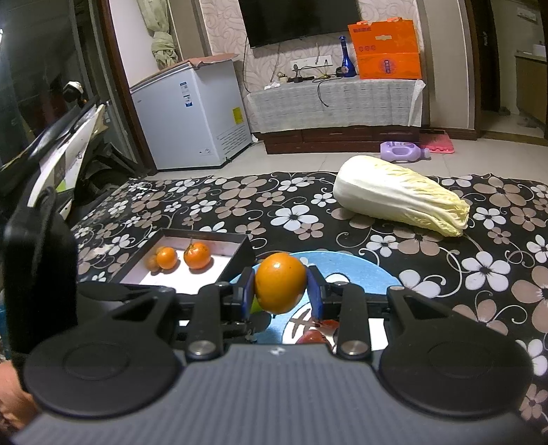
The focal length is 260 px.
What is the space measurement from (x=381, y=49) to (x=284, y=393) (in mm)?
1699

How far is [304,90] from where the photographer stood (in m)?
1.565

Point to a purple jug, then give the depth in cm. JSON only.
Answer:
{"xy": [401, 152], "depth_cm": 141.5}

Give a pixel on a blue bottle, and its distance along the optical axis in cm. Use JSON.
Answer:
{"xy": [347, 62], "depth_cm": 155.4}

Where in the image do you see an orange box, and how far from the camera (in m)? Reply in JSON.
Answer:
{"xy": [387, 57], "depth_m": 1.226}

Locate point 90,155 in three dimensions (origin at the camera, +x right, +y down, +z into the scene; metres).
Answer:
(-0.972, -0.338, 1.090)

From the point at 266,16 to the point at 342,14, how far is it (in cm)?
62.0

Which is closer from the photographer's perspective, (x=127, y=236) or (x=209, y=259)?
(x=209, y=259)

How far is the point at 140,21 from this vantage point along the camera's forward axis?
1.720m

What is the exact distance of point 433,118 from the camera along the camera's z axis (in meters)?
1.619

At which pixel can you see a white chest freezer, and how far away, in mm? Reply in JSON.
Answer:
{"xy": [194, 124], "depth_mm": 1830}

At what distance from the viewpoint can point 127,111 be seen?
1970mm

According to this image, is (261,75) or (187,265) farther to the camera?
(261,75)

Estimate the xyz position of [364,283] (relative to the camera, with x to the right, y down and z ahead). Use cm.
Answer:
(9.5, 6.4, 25.8)

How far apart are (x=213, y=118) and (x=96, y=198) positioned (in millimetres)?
1073

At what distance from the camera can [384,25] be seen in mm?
1076

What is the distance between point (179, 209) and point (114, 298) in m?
0.404

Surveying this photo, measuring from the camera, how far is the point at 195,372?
48 mm

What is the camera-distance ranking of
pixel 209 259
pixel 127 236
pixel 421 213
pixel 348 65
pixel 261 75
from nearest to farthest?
pixel 421 213 → pixel 209 259 → pixel 127 236 → pixel 348 65 → pixel 261 75

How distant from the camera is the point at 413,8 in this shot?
1.187 meters

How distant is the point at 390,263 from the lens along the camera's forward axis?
0.967 ft
